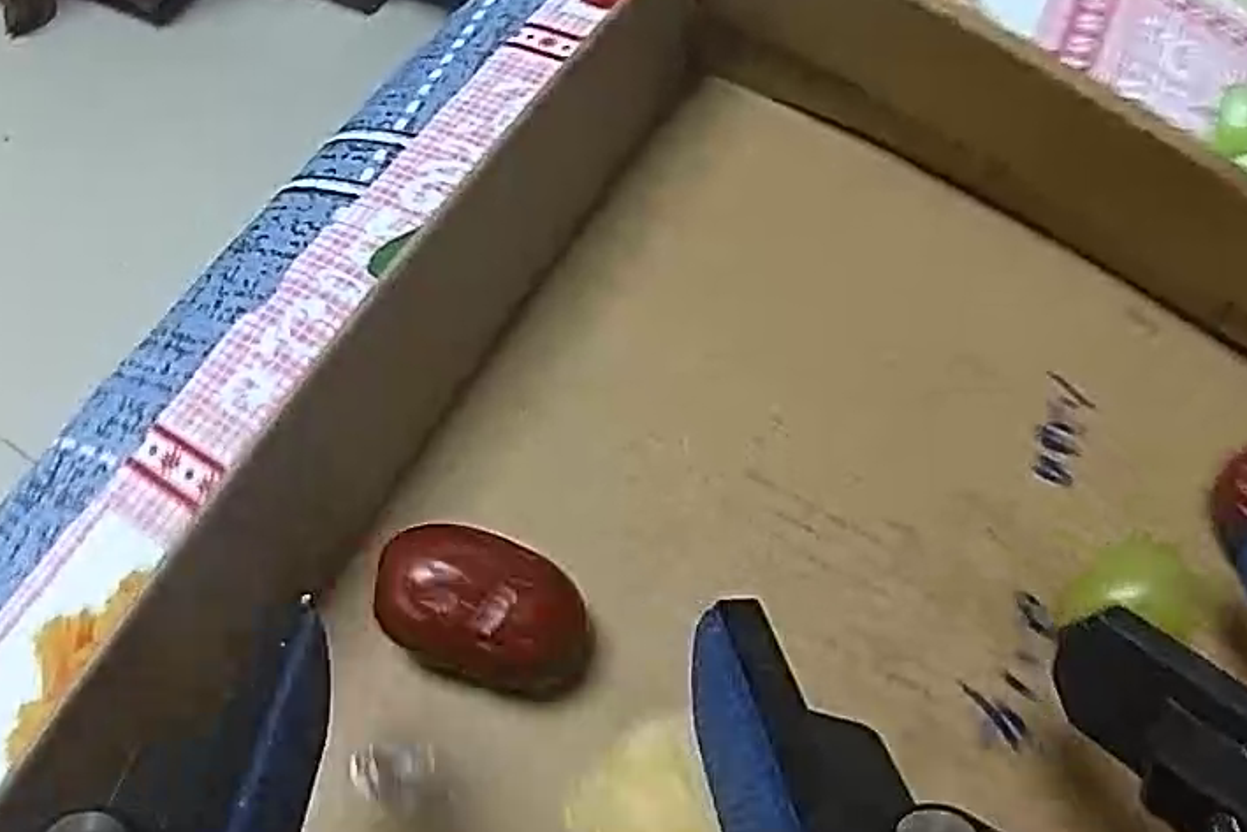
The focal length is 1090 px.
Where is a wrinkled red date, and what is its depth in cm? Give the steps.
Position in the image: (468, 605)
Endpoints: (377, 569), (590, 647)
Span in the image = sqrt((590 - 377)**2 + (647 - 569)**2) = 227 px
Real span ~ 3.3 cm
Distance from the camera = focal length * real span / span in the image = 1090 * 3.3 / 227 = 15.8 cm
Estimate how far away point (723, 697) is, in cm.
10.6
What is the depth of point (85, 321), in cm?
114.6
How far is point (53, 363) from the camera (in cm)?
111.7
